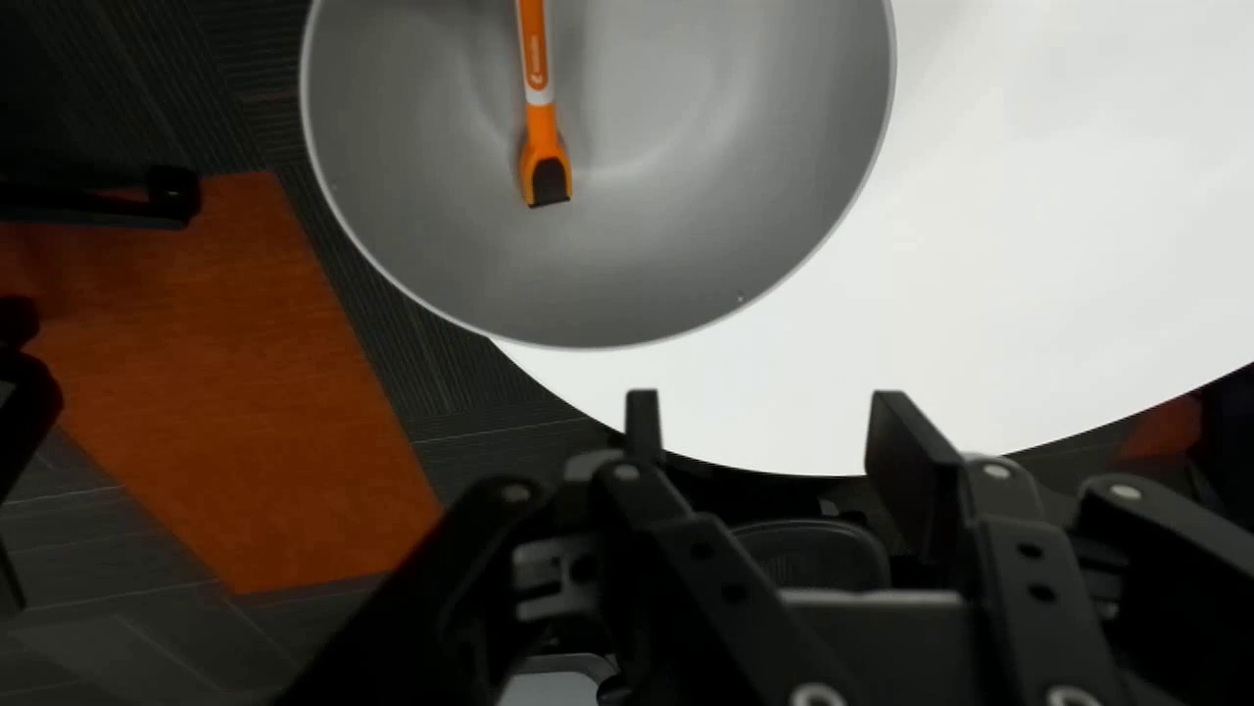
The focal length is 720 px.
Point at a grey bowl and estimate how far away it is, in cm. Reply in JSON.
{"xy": [725, 94], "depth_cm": 29.2}
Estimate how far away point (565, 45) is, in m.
0.273
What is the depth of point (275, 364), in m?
1.356
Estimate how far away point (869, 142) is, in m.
0.241
